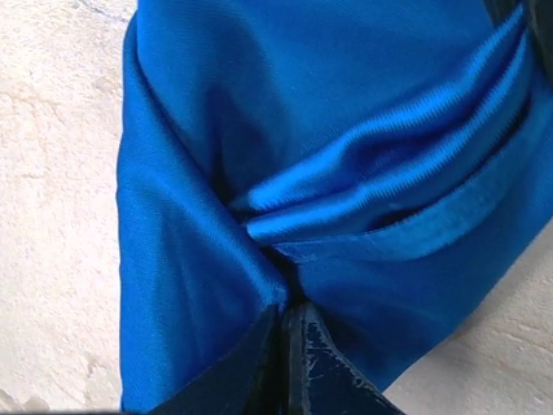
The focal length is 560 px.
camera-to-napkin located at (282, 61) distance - 13.0 centimetres.
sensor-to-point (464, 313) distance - 13.0 centimetres.
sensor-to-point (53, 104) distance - 18.5 centimetres.
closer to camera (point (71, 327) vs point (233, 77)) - Point (233, 77).
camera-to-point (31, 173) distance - 20.1 centimetres.
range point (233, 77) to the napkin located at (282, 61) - 1.3 centimetres.
